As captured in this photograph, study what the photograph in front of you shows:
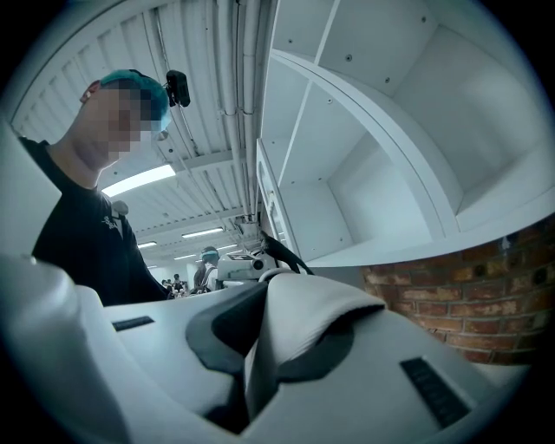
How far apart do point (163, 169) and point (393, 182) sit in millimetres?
1895

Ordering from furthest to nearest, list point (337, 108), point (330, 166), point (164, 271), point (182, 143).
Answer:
1. point (164, 271)
2. point (182, 143)
3. point (330, 166)
4. point (337, 108)

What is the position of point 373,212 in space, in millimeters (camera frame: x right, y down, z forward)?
(321, -25, 376)

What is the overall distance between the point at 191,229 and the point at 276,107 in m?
3.771

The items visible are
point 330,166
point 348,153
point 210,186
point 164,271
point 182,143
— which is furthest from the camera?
point 164,271

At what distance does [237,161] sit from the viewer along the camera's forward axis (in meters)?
1.490

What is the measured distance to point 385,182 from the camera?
0.309m

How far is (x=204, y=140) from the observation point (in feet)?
4.768

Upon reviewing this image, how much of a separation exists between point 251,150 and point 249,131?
0.260 m

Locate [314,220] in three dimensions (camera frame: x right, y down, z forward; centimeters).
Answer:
(14.9, 0.5, 49.9)

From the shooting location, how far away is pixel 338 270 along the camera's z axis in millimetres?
448

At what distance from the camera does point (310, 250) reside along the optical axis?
458mm

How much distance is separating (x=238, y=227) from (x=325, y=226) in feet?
11.012

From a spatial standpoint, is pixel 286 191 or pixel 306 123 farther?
pixel 286 191

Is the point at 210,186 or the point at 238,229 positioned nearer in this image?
the point at 210,186

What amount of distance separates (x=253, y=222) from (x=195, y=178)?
6.007 ft

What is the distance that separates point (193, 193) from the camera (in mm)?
2374

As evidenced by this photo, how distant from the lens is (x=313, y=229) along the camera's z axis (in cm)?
48.7

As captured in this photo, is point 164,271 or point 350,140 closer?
point 350,140

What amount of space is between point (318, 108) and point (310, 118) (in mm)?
28

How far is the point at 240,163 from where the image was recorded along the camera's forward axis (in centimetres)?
154.7

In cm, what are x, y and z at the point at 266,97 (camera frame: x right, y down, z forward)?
(-3.8, -49.2, 41.6)

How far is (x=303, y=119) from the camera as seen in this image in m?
0.252
